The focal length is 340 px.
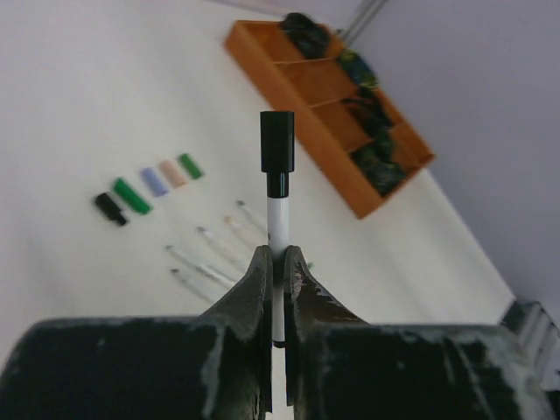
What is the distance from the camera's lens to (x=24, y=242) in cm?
25.8

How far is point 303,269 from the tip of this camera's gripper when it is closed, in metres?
0.037

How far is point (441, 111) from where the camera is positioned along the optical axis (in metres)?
0.739

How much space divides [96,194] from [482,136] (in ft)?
2.317

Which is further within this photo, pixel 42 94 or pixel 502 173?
pixel 502 173

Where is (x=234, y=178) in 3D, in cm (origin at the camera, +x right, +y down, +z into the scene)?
(-6.1, -3.6, 40.7)

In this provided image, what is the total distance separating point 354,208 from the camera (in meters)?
0.497

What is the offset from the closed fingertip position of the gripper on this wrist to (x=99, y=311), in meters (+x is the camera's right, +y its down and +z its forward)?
(-0.141, 0.060, 0.113)

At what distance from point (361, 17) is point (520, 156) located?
0.470 metres

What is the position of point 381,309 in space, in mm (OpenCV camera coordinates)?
(122, 127, 433)

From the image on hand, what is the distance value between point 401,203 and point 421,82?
33.5cm

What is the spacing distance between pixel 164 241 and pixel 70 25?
28.4 centimetres

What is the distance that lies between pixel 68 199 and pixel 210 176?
144 mm

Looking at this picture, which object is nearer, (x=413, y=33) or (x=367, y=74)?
(x=367, y=74)

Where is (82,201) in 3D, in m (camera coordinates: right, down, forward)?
(-0.178, -0.007, 0.297)

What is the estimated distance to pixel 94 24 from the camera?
1.344 ft

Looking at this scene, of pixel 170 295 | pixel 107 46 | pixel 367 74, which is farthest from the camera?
pixel 367 74

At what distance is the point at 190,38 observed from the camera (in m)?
0.498

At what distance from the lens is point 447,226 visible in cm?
64.5

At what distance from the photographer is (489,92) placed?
0.669 m

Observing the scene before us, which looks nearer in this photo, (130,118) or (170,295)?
(170,295)

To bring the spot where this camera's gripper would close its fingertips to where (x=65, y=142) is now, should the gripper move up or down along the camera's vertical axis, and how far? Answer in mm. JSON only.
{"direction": "up", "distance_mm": 82}

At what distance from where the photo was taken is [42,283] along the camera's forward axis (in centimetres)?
25.1

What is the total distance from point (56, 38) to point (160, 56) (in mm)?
116

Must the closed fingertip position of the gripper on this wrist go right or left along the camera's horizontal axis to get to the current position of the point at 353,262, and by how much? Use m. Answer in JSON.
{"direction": "right", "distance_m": 0.092}

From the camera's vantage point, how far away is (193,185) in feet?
1.217

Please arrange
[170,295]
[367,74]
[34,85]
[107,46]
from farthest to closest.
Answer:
[367,74], [107,46], [34,85], [170,295]
